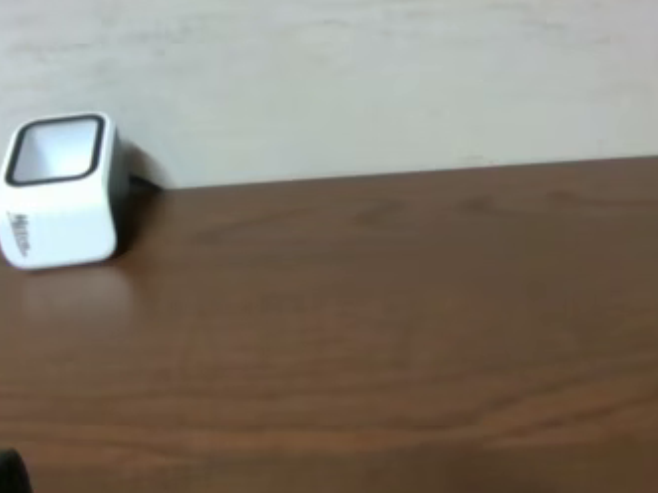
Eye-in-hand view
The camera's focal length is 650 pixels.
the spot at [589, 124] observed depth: 22.5 inches
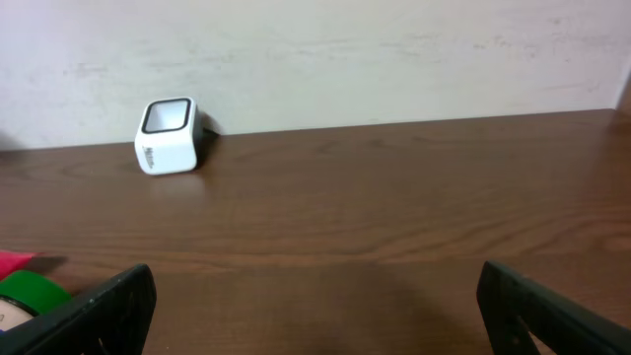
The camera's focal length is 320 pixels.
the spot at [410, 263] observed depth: 12.2 inches
